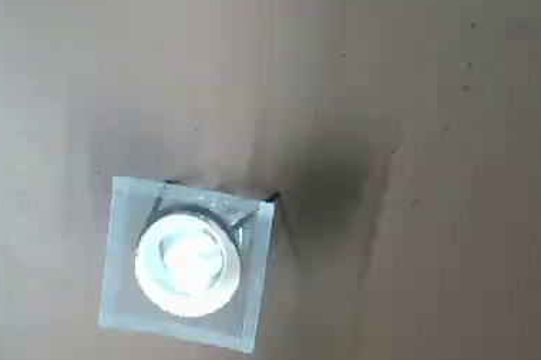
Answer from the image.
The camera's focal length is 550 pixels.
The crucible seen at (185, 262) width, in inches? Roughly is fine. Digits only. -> 3
